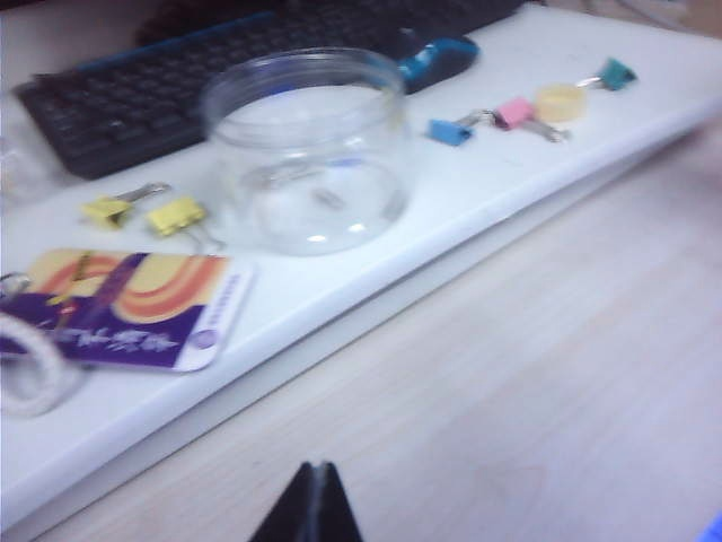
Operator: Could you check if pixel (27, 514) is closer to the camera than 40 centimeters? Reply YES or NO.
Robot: YES
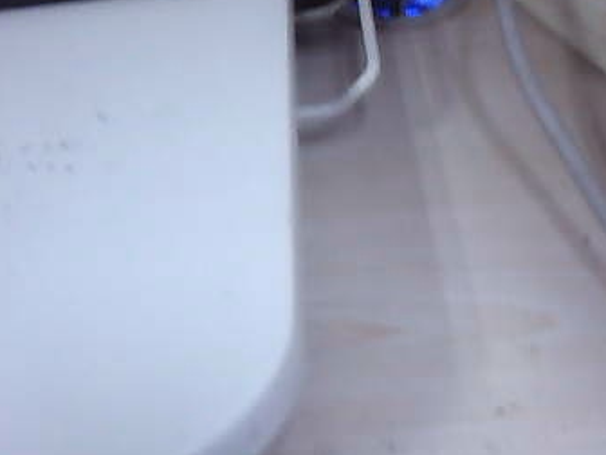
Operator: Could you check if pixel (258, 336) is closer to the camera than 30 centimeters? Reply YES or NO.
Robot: YES
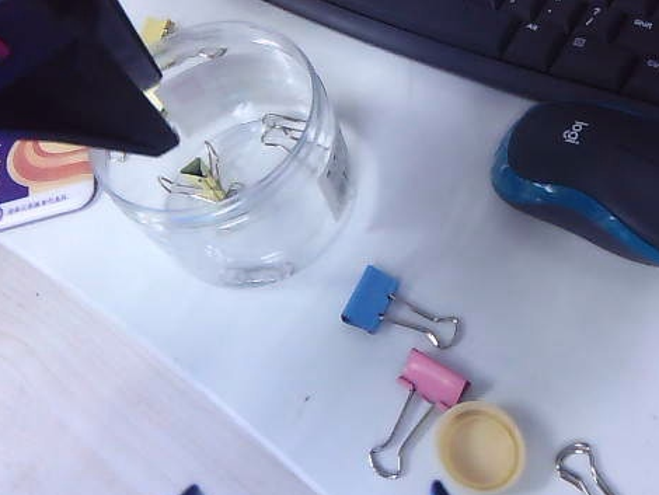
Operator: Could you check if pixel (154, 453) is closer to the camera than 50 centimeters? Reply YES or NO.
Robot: YES
